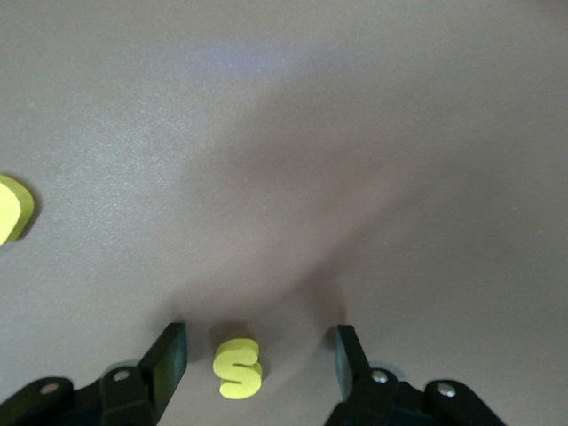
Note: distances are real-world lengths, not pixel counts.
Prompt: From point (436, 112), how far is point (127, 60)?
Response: 123 millimeters

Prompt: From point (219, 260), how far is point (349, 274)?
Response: 56 millimeters

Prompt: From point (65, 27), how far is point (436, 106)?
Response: 147 millimeters

